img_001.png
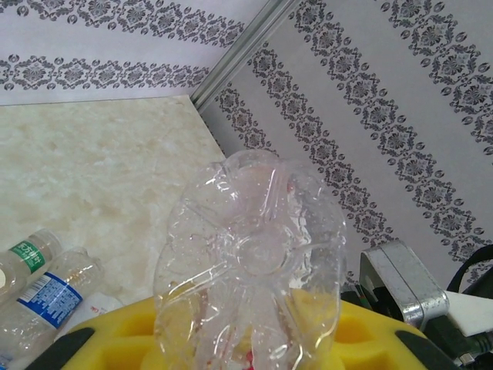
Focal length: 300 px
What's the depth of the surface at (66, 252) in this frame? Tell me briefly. Approximately 0.392 meters.
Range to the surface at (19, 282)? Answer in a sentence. That's 0.347 meters.
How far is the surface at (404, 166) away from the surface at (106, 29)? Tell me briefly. Best guess: 0.565 meters.
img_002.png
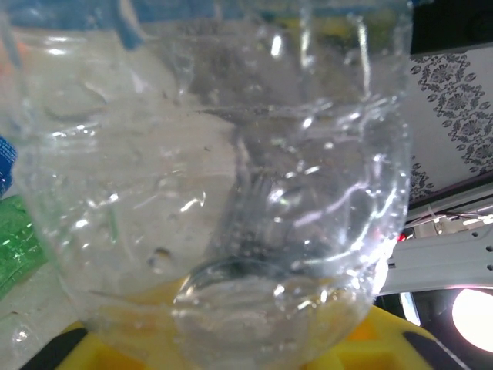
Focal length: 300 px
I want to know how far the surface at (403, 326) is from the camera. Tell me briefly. 0.066 meters.
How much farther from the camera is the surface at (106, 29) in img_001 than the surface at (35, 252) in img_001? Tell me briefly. 0.091 meters, approximately.
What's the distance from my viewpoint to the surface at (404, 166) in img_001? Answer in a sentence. It's about 0.571 meters away.
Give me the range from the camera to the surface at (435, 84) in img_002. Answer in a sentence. The depth is 0.489 meters.
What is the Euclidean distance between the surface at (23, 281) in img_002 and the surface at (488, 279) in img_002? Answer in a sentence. That's roughly 0.428 meters.
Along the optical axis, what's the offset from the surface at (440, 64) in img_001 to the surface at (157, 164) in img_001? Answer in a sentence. The gap is 0.120 meters.
